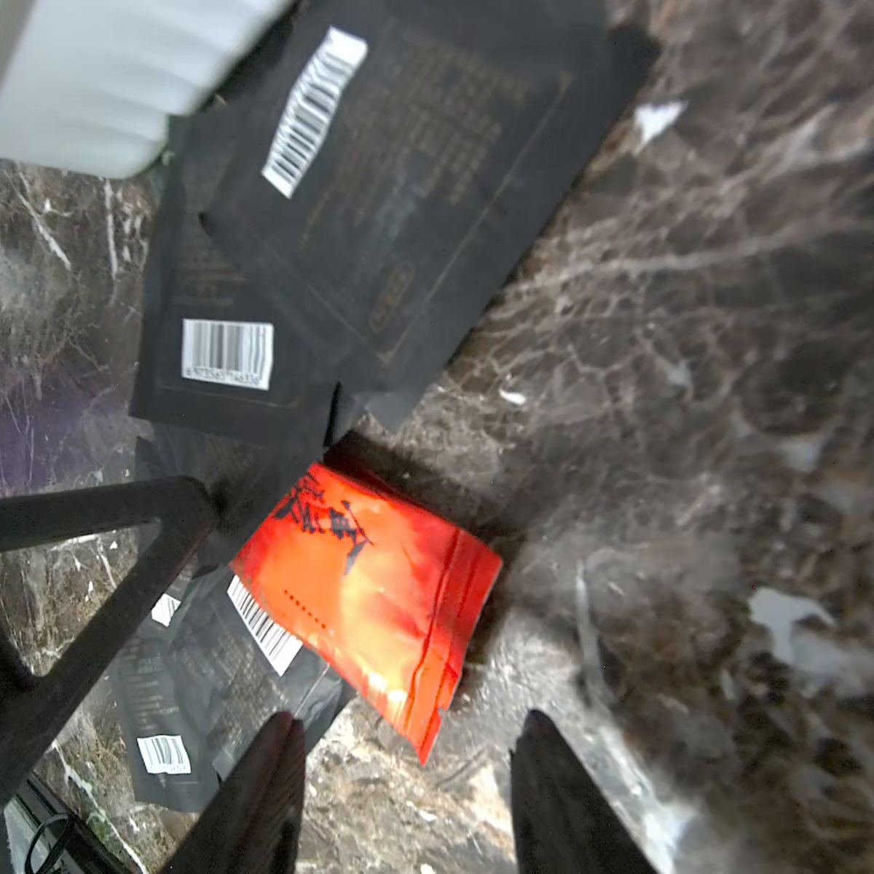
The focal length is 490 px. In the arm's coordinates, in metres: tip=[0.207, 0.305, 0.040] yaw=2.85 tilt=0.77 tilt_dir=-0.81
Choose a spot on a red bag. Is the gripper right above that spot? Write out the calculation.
Red bag: pixel (373, 597)
Where the gripper would land: (459, 682)
Offset right in the picture ≈ -0.021 m
Offset up in the picture ≈ 0.015 m
Picture right, in the arm's axes = (cos(yaw), sin(yaw)) = (cos(2.85), sin(2.85)) = (-0.958, 0.287)
Picture up, in the arm's axes = (-sin(yaw), cos(yaw)) = (-0.287, -0.958)
Move = offset right × picture right + offset up × picture up = -0.021 × (-0.958, 0.287) + 0.015 × (-0.287, -0.958) = (0.016, -0.020) m
Goal = tip + move = (0.207, 0.305) + (0.016, -0.020) = (0.223, 0.285) m
Distance to move = √(0.016² + (-0.020)²) = 0.026 m
Lined up (within 0.02 m)? 0.026 ≥ 0.02, so no
